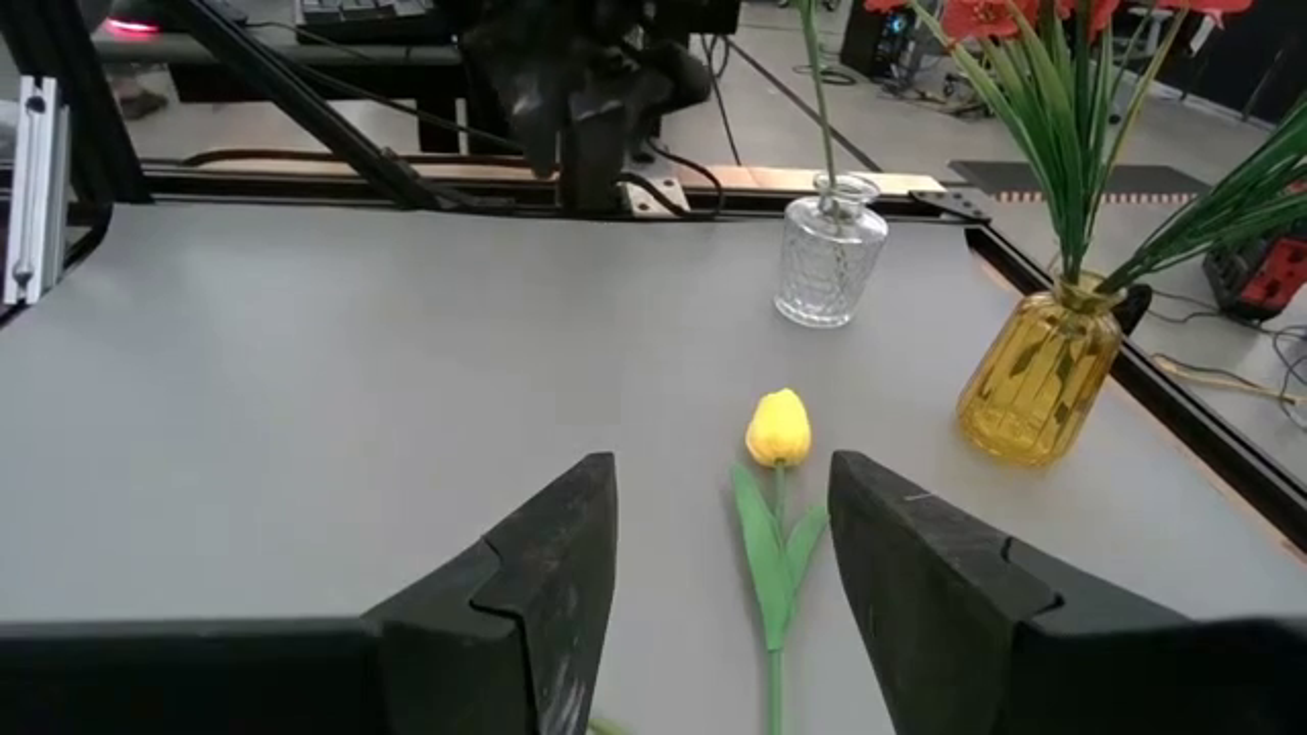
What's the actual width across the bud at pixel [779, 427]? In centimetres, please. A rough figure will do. roughly 3 centimetres
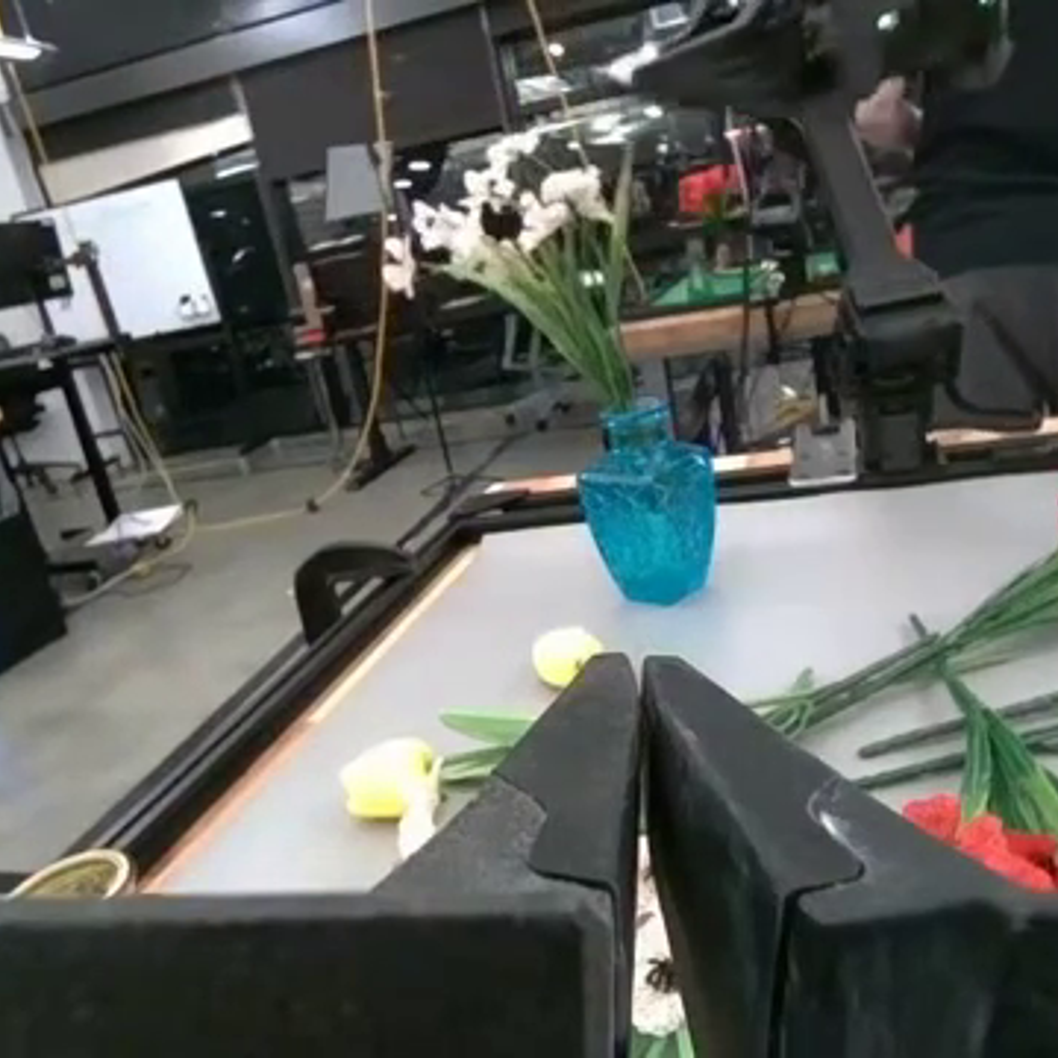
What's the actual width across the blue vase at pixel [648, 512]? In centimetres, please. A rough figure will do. roughly 9 centimetres
